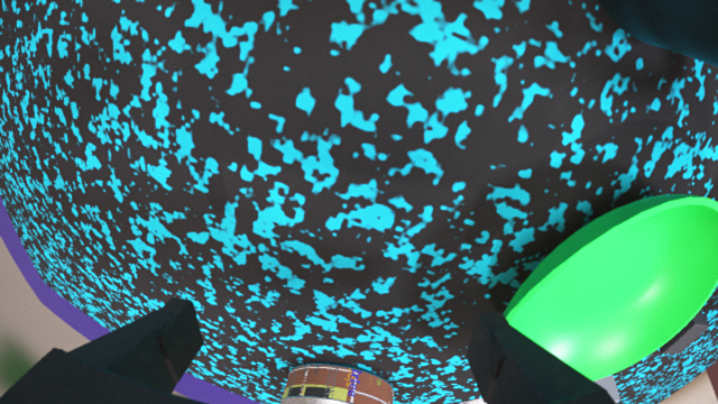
is it lined up with the can within 5 centimeters or not
(yes/no)
Answer:
no
How far apart are the jaw tips and pixel [665, 348]? Answer in a sentence.
Answer:
The separation between the fingertips and pixel [665, 348] measures 21.7 centimeters.
quick check: the bowl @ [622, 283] left or right of the tool tip
Answer in a sentence.
Answer:
To center on the bowl, the arm must translate right.
Do I correct left or right to get aligned with pixel [192, 103]? Answer in a sentence.
Answer:
The lateral correction needed for pixel [192, 103] is to the left.
I'm aiming for pixel [430, 392]: left or right from here? Answer in a sentence.
Answer:
The lateral correction needed for pixel [430, 392] is to the right.
Along the gripper's forward direction, how far do the fingertips have left to the bowl? Answer in a sentence.
Answer:
In the gripper's forward direction, the gap from the tips to the bowl measures 2.8 centimeters.
